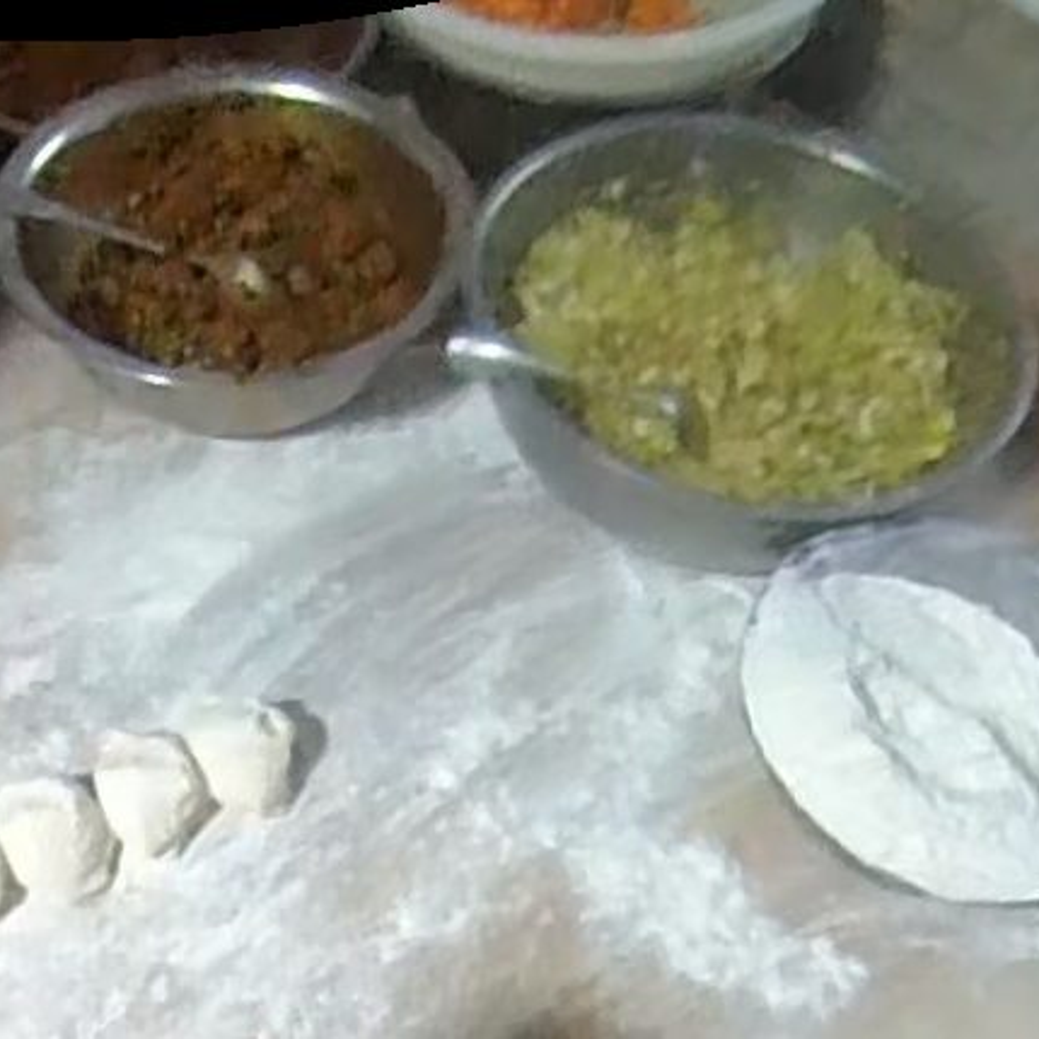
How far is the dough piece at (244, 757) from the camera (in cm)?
66.9
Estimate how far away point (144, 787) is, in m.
0.643
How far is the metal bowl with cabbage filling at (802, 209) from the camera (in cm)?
79.8
